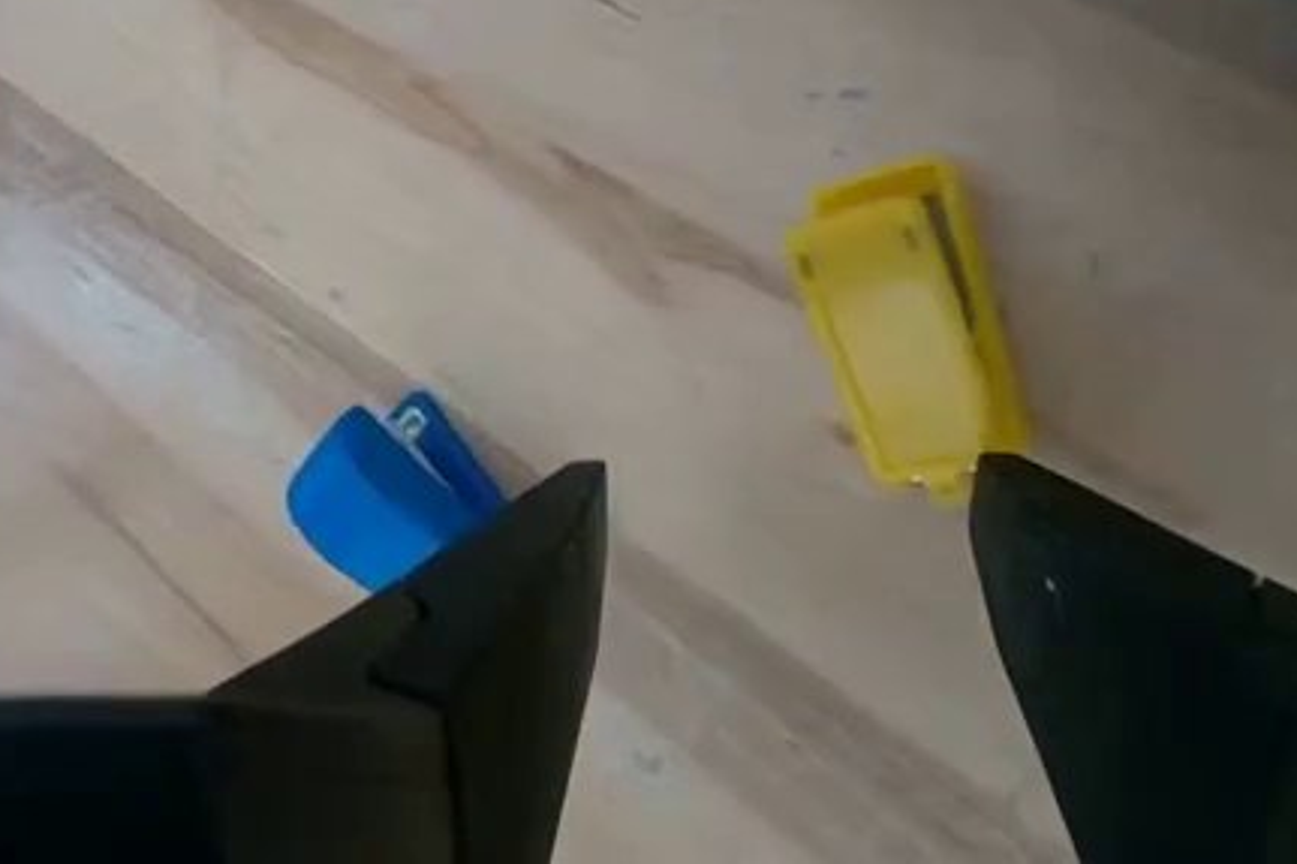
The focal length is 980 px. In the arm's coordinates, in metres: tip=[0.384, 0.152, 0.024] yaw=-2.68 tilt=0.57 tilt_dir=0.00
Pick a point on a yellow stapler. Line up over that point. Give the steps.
Yellow stapler: pixel (910, 323)
Where the gripper would land: (865, 448)
Error right in the image ≈ 0.012 m
Error up in the image ≈ 0.019 m
Image right, in the arm's axes = (cos(yaw), sin(yaw)) = (cos(-2.68), sin(-2.68)) = (-0.895, -0.445)
Image up, in the arm's axes = (-sin(yaw), cos(yaw)) = (0.445, -0.895)
Move = error right × image right + error up × image up = 0.012 × (-0.895, -0.445) + 0.019 × (0.445, -0.895) = (-0.002, -0.022) m
Target = tip + move = (0.384, 0.152) + (-0.002, -0.022) = (0.382, 0.130) m
Distance to move = √((-0.002)² + (-0.022)²) = 0.022 m
Lined up before the move (within 0.02 m)? 0.022 ≥ 0.02, so no
